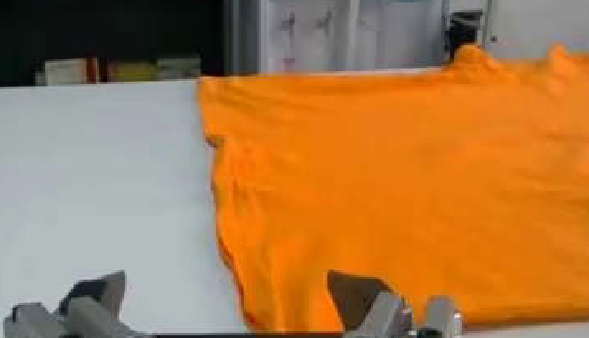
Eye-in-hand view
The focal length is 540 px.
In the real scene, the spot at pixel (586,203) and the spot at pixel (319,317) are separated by 21 centimeters, point to point.
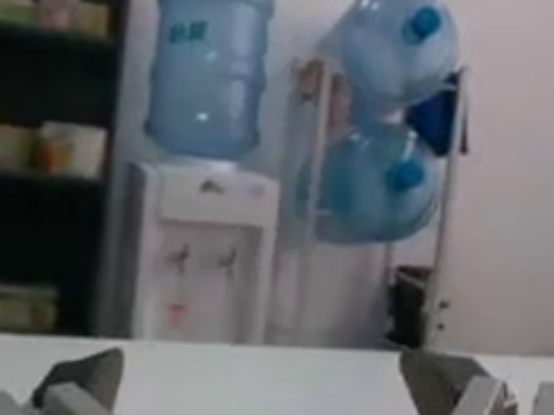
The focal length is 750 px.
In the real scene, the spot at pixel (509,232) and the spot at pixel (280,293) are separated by 76 centimeters, point to point.
